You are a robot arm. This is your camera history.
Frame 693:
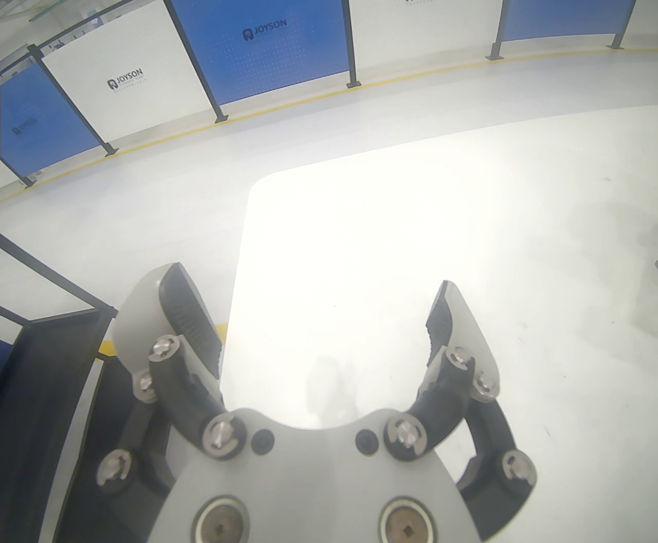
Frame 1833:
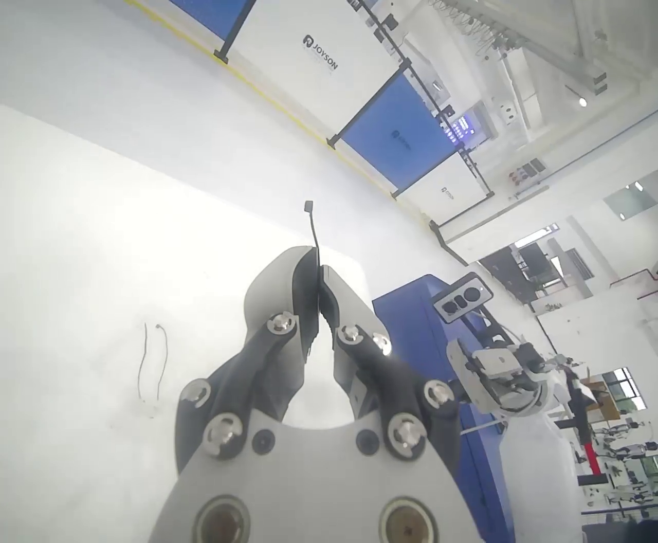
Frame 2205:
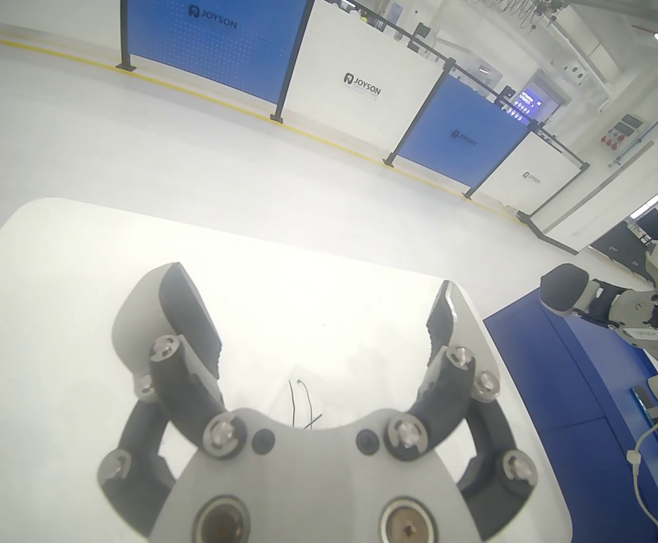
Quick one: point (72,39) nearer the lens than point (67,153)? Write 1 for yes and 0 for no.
0
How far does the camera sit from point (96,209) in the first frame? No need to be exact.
2.2 m
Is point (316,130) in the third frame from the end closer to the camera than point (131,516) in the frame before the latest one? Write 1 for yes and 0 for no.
0
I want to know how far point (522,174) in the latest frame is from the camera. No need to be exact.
3.5 m
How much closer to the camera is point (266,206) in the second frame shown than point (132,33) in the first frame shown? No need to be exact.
0.3 m
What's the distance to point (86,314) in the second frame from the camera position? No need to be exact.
0.3 m
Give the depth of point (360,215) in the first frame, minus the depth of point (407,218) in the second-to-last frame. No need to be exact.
-3.8 m
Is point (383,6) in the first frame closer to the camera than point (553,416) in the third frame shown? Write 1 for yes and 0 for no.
0
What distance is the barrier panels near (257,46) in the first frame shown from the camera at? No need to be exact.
2.3 m
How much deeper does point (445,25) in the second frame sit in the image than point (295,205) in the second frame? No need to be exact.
1.9 m
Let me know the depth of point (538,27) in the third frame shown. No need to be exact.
3.0 m
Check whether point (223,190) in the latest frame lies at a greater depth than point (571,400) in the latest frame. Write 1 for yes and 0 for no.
1
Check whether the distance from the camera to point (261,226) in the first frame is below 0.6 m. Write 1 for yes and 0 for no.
1
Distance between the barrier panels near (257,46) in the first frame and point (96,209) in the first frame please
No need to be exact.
2.2 m
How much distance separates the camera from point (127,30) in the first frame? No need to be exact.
2.1 m
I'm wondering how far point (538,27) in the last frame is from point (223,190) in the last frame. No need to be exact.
4.8 m
